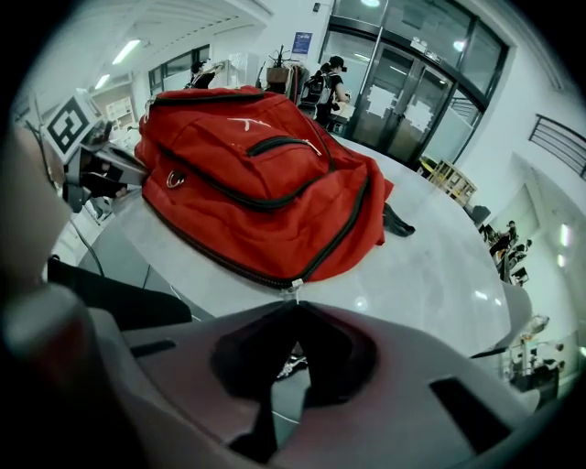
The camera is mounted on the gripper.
Query: How far is pixel (265, 275) from where the picture was taken (meters)? Leave out the unit.
Result: 0.114
Query: Which is farther from the spot the photo was taken from, the backpack at (256, 174) or pixel (418, 158)?
Result: pixel (418, 158)
Query: With pixel (418, 296) as zero, what's the depth of pixel (396, 234) (meters)? Leave out the unit.
Result: 0.059
Query: How much distance separates the camera from pixel (239, 145) (meters)? Leave out the unit.
Result: 0.132
Query: Estimate the camera's range to pixel (272, 175). I need it in meters. Leave out the unit.
Result: 0.142
Query: I want to know how far pixel (272, 145) is from the camera. I need it in meters. Leave out the unit.
Result: 0.149
